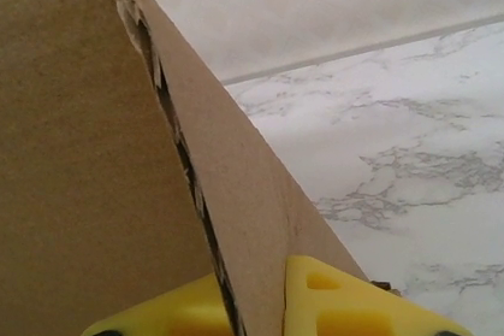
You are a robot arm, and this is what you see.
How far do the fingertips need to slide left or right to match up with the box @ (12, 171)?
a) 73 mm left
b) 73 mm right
a)

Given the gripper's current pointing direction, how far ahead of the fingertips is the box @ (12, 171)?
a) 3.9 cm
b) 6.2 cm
a)

